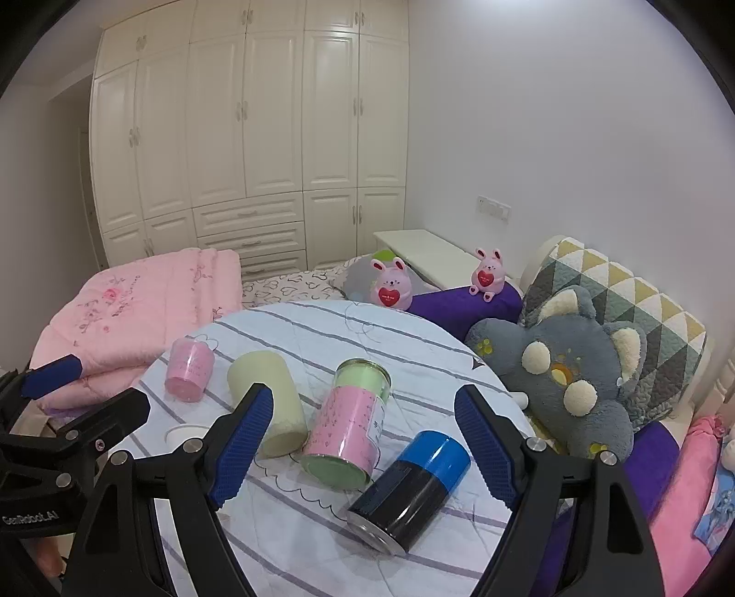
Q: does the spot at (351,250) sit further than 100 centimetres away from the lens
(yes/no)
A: Yes
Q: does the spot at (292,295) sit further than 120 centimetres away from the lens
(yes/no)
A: Yes
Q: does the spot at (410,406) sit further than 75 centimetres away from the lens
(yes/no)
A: No
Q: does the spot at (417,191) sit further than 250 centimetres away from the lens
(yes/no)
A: No
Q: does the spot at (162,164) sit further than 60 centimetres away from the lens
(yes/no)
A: Yes
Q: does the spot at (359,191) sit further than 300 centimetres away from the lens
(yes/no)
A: No
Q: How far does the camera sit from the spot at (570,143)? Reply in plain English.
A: Maybe 73 centimetres.
